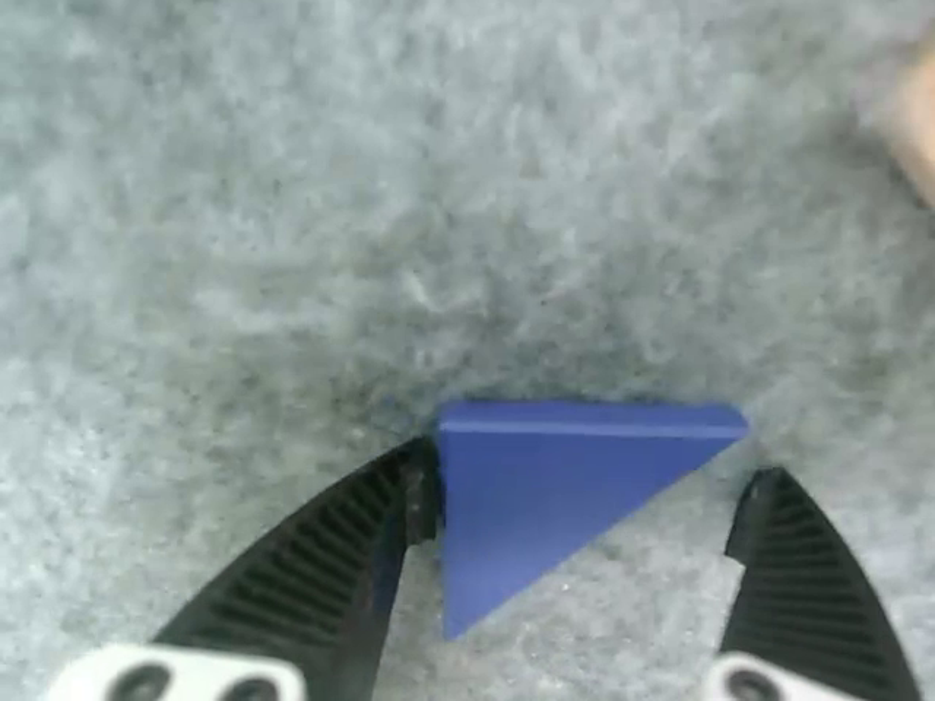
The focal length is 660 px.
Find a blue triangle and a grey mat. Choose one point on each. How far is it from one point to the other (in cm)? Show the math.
Blue triangle: pixel (548, 473), depth ≈ 12.3 cm
Grey mat: pixel (440, 175), depth ≈ 11.2 cm
Difference in the image plane ≈ 5.6 cm
Depth difference = 12.3 − 11.2 = 1.1 cm
Straight-line distance = √(difference in the image plane² + depth difference²) = √(5.6² + 1.1²) = 5.7 cm
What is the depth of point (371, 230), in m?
0.118
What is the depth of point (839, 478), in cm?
12.9
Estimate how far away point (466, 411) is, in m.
0.124
